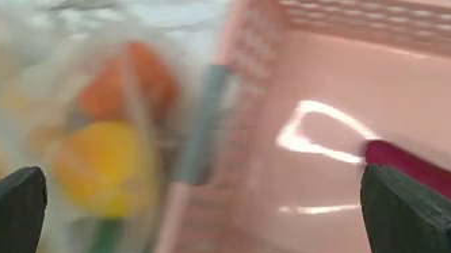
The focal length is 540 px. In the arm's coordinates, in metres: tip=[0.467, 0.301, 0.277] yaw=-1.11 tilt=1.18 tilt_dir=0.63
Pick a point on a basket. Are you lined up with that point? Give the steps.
Basket: pixel (333, 190)
Spot straight below the gripper: (351, 223)
Gap right in the image ≈ -0.010 m
Gap up in the image ≈ 0.024 m
Image right, in the arm's axes = (cos(yaw), sin(yaw)) = (cos(-1.11), sin(-1.11)) = (0.445, -0.896)
Image up, in the arm's axes = (-sin(yaw), cos(yaw)) = (0.896, 0.445)
Move = gap right × image right + gap up × image up = -0.010 × (0.445, -0.896) + 0.024 × (0.896, 0.445) = (0.017, 0.020) m
New position = tip + move = (0.467, 0.301) + (0.017, 0.020) = (0.484, 0.321) m
Distance to move = √(0.017² + 0.020²) = 0.026 m
Lined up (within 0.02 m)? 0.026 ≥ 0.02, so no
